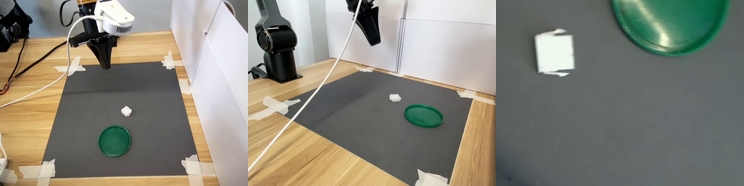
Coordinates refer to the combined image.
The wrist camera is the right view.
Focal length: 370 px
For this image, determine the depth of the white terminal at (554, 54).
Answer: About 10 inches.
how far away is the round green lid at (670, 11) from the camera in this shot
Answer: Approximately 11 inches.
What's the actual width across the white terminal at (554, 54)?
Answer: That'd be about 1 inch.
